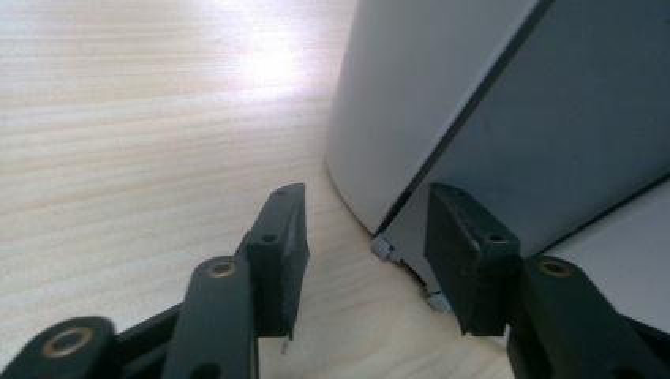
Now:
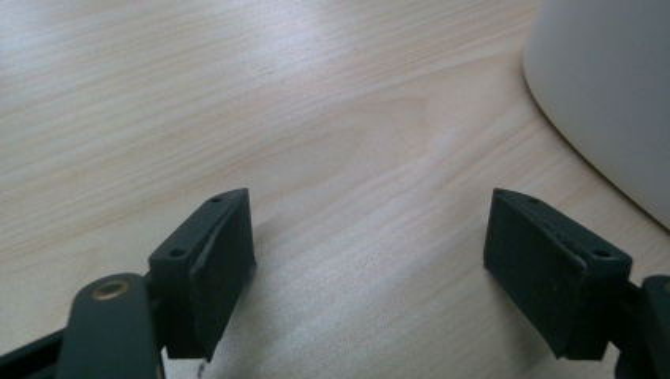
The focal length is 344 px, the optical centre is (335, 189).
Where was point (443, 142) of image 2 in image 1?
hidden
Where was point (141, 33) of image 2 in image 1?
[190, 128]
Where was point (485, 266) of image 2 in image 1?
on the gripper
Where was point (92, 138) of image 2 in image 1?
[123, 248]
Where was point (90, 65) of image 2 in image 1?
[132, 154]
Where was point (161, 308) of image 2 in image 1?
on the gripper
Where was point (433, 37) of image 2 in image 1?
hidden
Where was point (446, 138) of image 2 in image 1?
hidden
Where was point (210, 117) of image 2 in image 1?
hidden
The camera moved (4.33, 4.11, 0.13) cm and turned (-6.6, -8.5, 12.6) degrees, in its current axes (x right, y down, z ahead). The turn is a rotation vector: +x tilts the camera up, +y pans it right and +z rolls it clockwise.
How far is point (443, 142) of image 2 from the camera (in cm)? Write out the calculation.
In image 1: hidden, so can't triangulate
Depth by eye: about 13.3 cm
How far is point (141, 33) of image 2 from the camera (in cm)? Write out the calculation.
In image 1: (190, 128)
Lens distortion: small
With the camera's turn undone = (190, 128) rotated by (6.6, 8.5, -12.6) degrees = (231, 118)
Disparity in x = 231 - 141 = 90 px
Pixels from centre = 231 - 335 = -104 px
Depth = (focal length * move right - pixels from centre * move ahead) / disparity = (344 * 4.33 - (-104) * 0.13) / 90 = (1489.52 - (-13.52)) / 90 = 1503.04 / 90 = 16.7 cm
